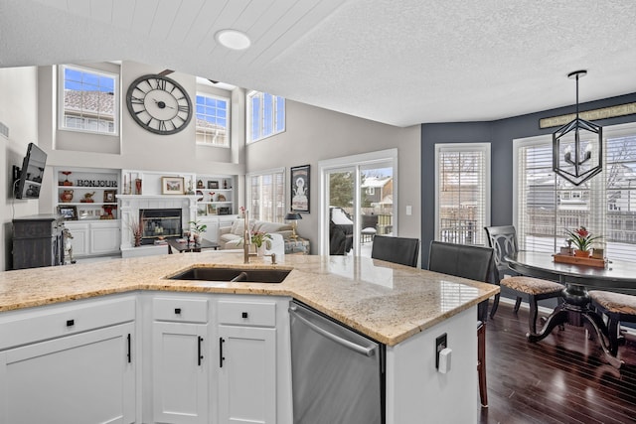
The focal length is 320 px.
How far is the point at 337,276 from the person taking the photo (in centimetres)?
207

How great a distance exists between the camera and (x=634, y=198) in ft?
11.0

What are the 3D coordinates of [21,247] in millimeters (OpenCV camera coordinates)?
(-3022, 364, 3295)

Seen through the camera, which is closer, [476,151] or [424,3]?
[424,3]

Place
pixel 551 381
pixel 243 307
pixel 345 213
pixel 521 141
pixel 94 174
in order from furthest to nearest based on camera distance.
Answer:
pixel 94 174 → pixel 345 213 → pixel 521 141 → pixel 551 381 → pixel 243 307

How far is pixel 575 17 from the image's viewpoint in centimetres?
190

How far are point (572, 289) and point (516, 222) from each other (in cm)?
133

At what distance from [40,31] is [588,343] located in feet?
16.3

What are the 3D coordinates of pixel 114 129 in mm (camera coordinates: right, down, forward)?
(-4778, -1939, 7605)

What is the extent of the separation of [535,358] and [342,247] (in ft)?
11.5

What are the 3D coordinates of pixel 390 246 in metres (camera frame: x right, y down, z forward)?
(0.63, 0.30, 2.81)

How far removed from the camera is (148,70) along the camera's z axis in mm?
7629

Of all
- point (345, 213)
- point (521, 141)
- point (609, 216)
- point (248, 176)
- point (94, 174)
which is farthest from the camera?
point (248, 176)

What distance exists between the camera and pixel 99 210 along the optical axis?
7.43 metres

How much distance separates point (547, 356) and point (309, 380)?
7.87 ft

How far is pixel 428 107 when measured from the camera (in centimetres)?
377

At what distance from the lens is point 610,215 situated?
3.53m

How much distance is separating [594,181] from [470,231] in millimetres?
1478

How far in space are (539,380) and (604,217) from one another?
2.25m

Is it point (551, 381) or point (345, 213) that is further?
point (345, 213)

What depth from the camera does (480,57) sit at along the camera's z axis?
244 cm

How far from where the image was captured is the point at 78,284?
184 cm

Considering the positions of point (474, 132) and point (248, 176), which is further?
point (248, 176)
